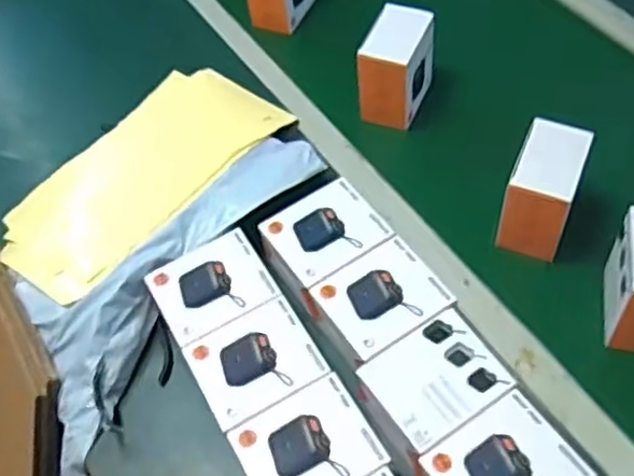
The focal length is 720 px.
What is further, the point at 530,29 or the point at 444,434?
the point at 530,29

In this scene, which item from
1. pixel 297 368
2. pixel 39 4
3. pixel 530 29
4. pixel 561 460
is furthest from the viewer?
pixel 39 4

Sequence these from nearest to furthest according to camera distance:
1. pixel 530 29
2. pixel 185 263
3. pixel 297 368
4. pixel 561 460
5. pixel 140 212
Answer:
pixel 561 460, pixel 297 368, pixel 185 263, pixel 140 212, pixel 530 29

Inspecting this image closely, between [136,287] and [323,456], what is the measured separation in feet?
0.851

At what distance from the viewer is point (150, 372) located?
0.740 m

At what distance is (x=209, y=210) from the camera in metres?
0.772

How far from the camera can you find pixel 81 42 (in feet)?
3.507

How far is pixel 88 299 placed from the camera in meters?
0.723

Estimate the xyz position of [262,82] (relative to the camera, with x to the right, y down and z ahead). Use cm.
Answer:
(-7.3, -20.8, 96.5)

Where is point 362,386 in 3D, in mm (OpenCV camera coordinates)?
(41, 133, 649)

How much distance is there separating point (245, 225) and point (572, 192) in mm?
330

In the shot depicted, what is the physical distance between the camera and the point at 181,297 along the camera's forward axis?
0.718 metres

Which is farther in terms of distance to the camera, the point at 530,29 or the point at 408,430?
the point at 530,29

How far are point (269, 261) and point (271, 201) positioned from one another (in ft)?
0.256

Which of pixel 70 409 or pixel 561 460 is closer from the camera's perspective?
pixel 561 460

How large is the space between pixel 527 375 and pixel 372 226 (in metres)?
0.212

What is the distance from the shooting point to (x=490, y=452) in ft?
1.974

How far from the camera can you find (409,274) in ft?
2.325

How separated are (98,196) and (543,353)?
546 millimetres

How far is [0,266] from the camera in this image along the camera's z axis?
785mm

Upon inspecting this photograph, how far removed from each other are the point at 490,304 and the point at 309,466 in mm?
267

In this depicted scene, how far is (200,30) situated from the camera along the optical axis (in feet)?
3.462

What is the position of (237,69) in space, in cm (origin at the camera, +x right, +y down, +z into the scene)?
(-11.0, -23.3, 99.9)
